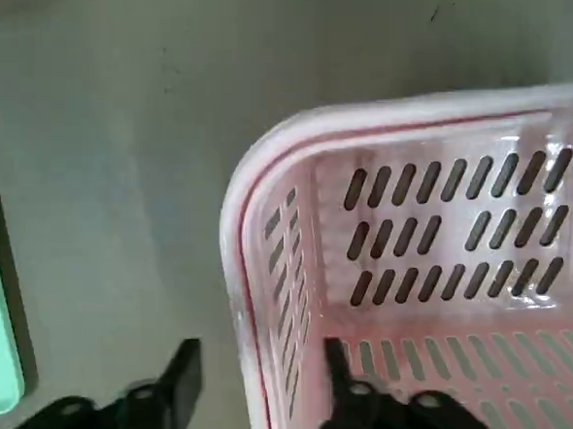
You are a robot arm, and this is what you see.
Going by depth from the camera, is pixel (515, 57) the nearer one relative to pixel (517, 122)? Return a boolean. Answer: false
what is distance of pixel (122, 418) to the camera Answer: approximately 9 cm
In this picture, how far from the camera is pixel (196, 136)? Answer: approximately 29 cm
